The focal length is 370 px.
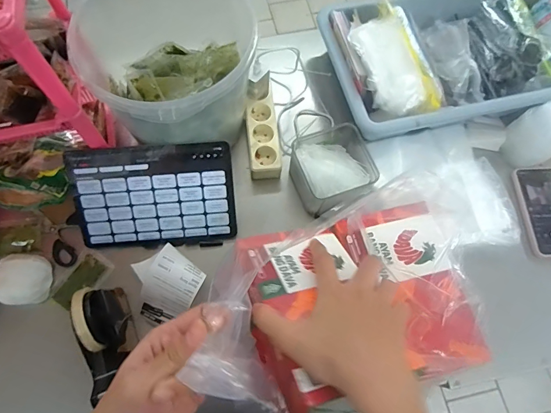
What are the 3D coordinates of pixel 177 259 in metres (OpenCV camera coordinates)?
(-0.149, 0.081, 0.552)

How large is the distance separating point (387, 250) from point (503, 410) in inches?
53.05

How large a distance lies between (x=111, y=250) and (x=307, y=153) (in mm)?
366

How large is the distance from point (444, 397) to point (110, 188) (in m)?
1.351

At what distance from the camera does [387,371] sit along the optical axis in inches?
10.03

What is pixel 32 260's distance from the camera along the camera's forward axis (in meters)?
0.558

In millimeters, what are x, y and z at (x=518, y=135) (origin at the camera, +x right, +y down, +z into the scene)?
(436, -127, 691)

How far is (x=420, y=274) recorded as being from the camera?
400 mm

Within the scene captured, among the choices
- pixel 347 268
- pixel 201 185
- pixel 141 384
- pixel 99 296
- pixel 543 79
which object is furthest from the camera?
pixel 543 79

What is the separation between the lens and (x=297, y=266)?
36.3cm

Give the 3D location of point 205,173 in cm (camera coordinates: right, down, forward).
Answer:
(-11.0, -5.2, 56.9)

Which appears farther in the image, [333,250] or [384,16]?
[384,16]

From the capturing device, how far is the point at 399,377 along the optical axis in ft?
0.833

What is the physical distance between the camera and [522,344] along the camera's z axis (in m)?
1.381

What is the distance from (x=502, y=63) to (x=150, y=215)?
701mm

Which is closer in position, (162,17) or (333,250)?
(333,250)

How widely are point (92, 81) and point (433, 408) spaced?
4.793 feet

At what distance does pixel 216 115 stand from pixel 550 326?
4.500ft

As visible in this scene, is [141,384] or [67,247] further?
[67,247]

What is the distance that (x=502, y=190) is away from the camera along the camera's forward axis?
2.170 feet

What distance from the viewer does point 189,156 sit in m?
0.556

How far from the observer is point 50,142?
25.38 inches

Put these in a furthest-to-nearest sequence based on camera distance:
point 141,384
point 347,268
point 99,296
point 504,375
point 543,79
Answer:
point 504,375, point 543,79, point 99,296, point 347,268, point 141,384
